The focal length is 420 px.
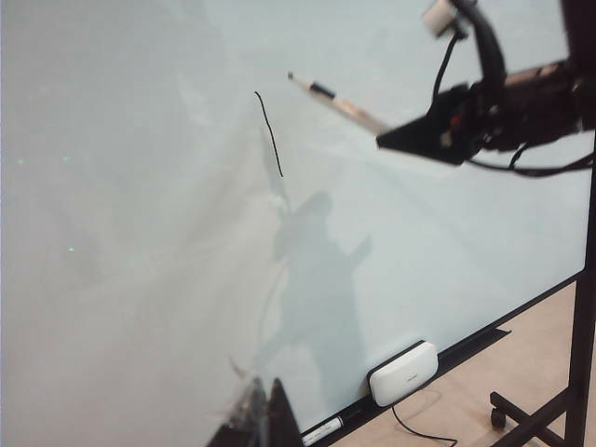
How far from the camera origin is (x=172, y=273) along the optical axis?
0.489 meters

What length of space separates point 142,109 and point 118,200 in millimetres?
97

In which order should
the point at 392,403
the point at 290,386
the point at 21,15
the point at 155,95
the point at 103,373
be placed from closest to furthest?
the point at 21,15
the point at 155,95
the point at 103,373
the point at 290,386
the point at 392,403

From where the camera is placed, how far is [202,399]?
55.0 centimetres

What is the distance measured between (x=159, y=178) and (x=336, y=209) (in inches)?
9.13

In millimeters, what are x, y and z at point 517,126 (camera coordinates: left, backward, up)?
(-158, -319, 74)

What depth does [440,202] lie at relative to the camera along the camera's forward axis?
2.160ft

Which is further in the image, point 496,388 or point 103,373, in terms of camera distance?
point 496,388

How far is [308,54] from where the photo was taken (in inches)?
19.48

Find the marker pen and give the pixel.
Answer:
(335, 98)

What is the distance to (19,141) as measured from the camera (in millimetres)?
388

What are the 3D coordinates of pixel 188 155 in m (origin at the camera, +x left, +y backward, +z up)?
(0.129, -0.463, 0.076)

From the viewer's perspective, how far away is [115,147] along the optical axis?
0.428 metres

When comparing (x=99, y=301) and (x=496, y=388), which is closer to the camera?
(x=99, y=301)

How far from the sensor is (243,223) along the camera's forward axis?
51.4cm

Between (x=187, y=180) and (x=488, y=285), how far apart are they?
1.877 feet

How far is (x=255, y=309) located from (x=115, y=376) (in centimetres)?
17.8

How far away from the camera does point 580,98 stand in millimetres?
292
